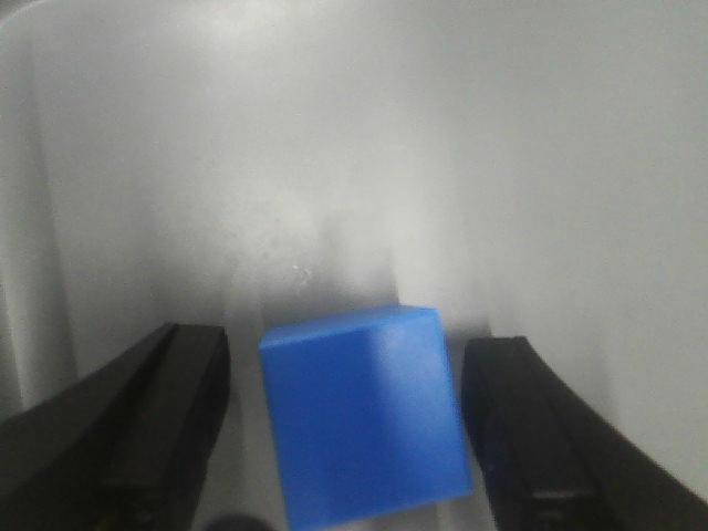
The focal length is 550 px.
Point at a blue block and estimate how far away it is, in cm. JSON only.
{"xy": [362, 404], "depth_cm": 10.1}
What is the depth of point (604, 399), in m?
0.14
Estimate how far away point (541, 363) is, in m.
0.10
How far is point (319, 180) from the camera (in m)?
0.13
